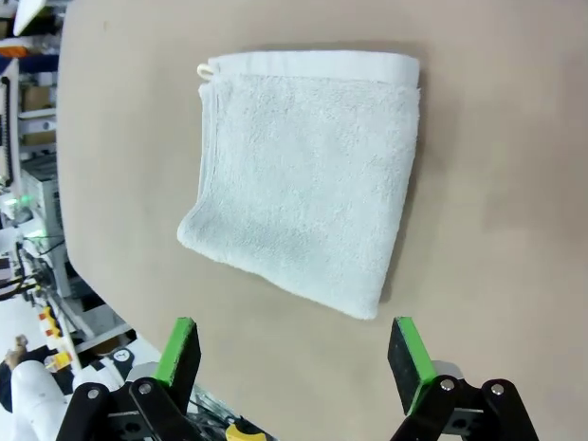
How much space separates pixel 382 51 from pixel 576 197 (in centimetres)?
15.6

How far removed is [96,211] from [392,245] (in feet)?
1.693

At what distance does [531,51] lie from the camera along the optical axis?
0.495 feet

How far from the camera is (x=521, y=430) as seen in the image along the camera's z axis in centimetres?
6.4

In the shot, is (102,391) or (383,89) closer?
(102,391)

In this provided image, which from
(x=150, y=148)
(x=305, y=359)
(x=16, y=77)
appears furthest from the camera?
(x=16, y=77)

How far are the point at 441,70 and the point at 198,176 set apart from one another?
24.9 cm

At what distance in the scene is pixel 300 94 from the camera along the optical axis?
0.233 meters

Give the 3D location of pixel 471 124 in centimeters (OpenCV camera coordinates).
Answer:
(10.9, -5.9, 18.5)

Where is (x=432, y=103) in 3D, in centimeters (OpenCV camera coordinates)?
(8.8, -7.4, 19.7)

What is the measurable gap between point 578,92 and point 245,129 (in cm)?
24.5

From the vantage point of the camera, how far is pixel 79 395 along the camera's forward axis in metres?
0.077

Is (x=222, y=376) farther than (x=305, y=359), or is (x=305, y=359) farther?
(x=222, y=376)

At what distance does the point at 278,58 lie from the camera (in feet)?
0.768

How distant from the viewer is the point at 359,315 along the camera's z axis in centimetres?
23.7

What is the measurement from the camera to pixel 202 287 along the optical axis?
14.87 inches

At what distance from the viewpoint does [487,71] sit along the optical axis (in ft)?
0.560

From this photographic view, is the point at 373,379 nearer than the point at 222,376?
Yes

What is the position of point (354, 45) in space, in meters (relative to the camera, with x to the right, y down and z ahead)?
(0.042, -0.123, 0.217)

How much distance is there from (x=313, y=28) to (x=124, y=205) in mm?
364

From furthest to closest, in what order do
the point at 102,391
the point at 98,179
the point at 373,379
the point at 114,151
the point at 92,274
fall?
the point at 92,274, the point at 98,179, the point at 114,151, the point at 373,379, the point at 102,391

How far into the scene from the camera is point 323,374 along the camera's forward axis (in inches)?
11.70

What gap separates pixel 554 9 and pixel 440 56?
0.284ft
